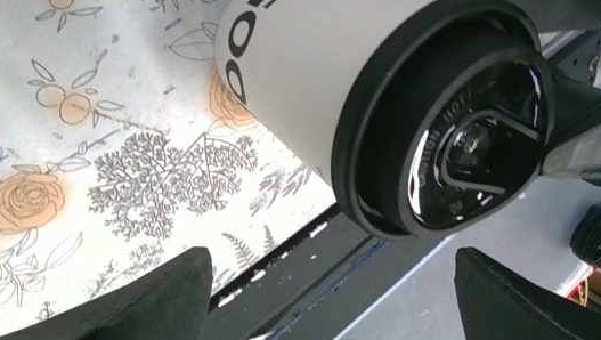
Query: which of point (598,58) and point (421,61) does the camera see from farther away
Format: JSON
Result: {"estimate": "point (598,58)"}
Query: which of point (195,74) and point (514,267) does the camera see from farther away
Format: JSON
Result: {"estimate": "point (514,267)"}
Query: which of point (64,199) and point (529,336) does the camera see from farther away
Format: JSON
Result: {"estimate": "point (64,199)"}
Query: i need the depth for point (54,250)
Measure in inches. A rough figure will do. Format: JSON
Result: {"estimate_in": 9}
